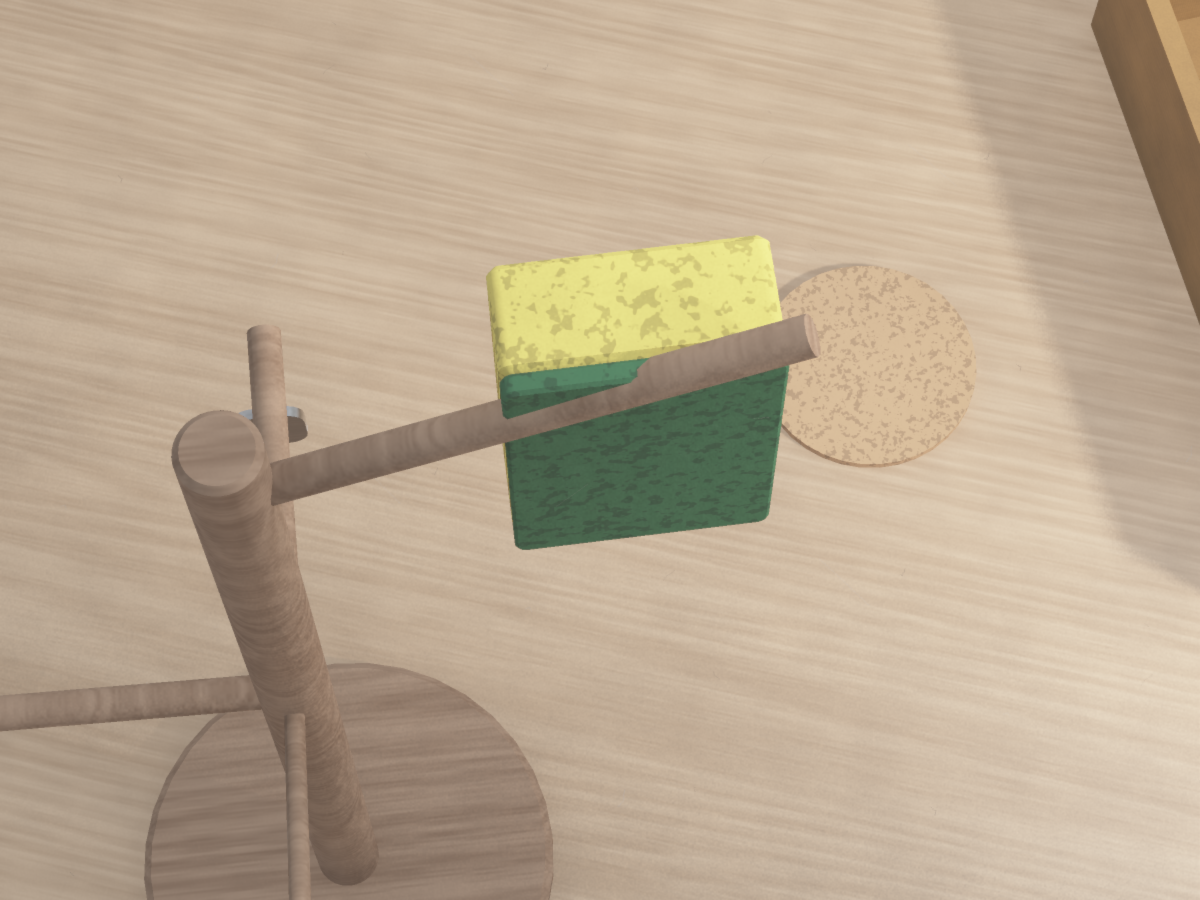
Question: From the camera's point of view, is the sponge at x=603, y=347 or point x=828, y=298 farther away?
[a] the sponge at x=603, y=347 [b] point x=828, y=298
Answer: b

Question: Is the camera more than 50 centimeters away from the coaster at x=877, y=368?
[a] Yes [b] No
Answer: a

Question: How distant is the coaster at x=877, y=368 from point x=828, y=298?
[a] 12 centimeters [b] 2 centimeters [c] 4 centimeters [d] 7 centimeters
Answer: c

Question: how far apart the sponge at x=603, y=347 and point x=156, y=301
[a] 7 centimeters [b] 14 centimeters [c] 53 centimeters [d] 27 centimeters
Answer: c

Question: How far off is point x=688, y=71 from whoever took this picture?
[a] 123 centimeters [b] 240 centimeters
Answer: a

